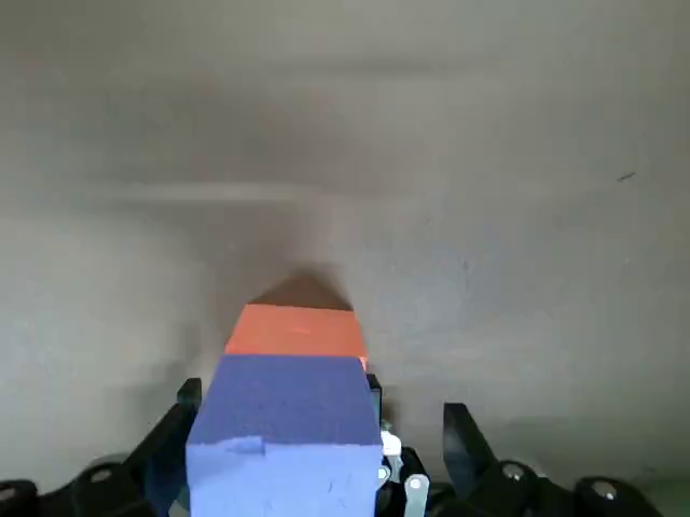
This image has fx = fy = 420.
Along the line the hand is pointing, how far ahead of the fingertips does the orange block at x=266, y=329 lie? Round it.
about 4cm

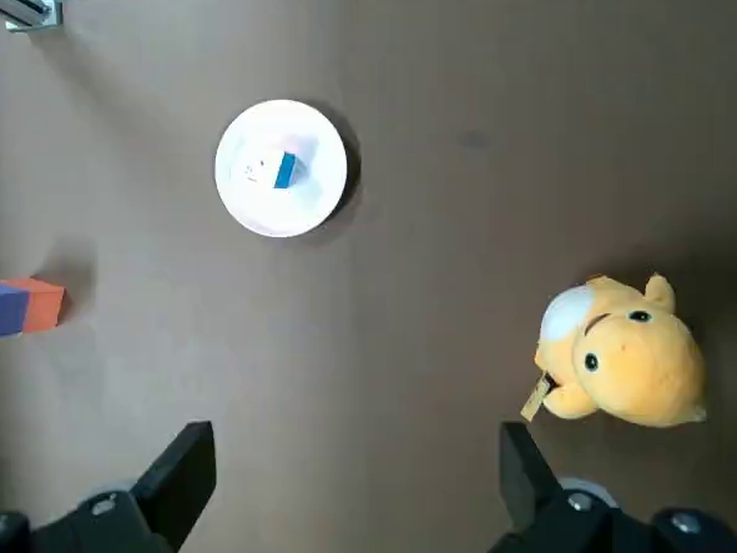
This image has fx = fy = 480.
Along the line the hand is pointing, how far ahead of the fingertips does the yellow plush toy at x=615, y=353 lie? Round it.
about 27cm

